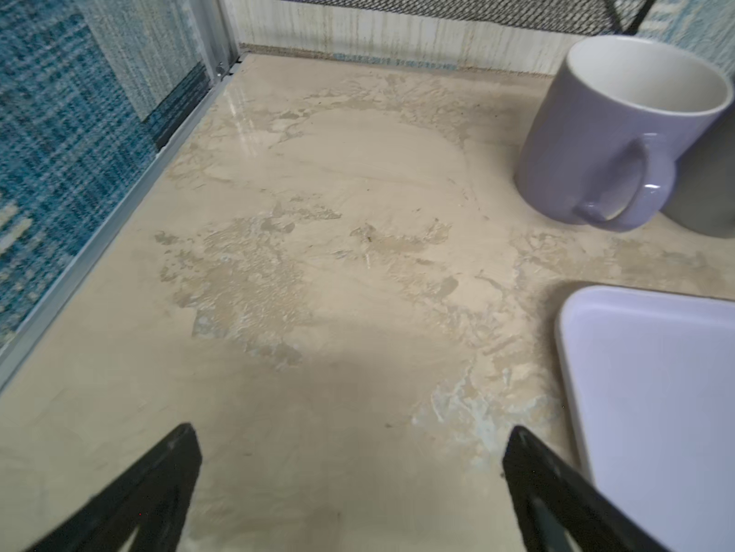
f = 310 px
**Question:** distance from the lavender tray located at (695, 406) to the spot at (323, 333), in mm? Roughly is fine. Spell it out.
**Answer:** two hundred one millimetres

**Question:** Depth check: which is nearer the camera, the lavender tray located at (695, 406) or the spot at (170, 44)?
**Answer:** the lavender tray located at (695, 406)

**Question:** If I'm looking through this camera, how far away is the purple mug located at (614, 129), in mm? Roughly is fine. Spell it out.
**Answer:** one hundred seventy-seven millimetres

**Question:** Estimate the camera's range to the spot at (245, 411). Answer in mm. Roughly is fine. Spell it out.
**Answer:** one hundred sixty-two millimetres

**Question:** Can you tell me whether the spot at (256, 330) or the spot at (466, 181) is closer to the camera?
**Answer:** the spot at (256, 330)

